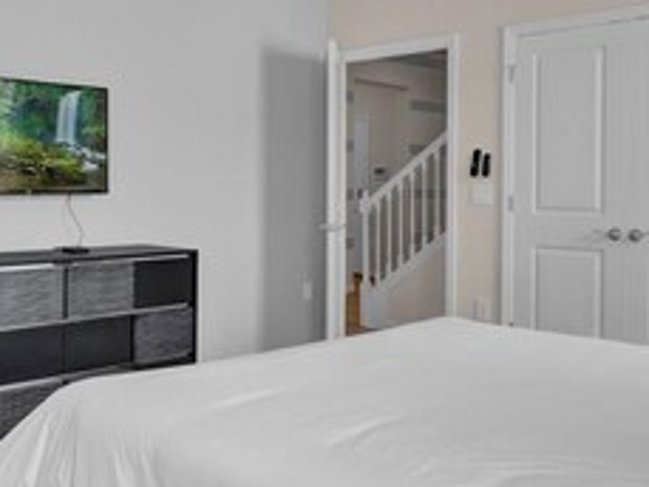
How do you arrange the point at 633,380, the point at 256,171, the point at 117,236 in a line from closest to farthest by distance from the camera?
1. the point at 633,380
2. the point at 117,236
3. the point at 256,171

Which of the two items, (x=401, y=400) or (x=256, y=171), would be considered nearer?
(x=401, y=400)

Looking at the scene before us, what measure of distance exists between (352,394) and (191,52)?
10.3ft

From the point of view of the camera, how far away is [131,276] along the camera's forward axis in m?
3.94

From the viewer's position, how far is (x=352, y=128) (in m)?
9.04

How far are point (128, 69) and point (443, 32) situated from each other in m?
1.83

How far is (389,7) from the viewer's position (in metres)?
5.29

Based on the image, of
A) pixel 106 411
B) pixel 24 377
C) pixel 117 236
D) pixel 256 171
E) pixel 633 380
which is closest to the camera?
pixel 106 411

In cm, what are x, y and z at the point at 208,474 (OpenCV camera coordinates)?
(-23, 43, 163)

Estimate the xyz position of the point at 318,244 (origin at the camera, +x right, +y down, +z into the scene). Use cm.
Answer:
(-7, 0, 580)

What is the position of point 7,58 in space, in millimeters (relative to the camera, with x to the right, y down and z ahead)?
(-1516, -885, 3871)

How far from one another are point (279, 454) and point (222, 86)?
363 cm

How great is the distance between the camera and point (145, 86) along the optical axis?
14.9ft

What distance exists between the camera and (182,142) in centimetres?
478

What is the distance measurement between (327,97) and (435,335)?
2.79 m

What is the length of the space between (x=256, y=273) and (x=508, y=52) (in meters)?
1.94

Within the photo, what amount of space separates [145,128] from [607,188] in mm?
2373

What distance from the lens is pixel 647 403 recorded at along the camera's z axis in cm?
221

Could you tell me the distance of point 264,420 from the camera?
1.88m

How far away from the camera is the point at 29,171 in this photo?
12.8 ft

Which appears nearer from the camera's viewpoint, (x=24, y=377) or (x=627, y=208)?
(x=24, y=377)

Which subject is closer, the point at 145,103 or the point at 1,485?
the point at 1,485

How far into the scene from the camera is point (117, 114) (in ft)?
14.4
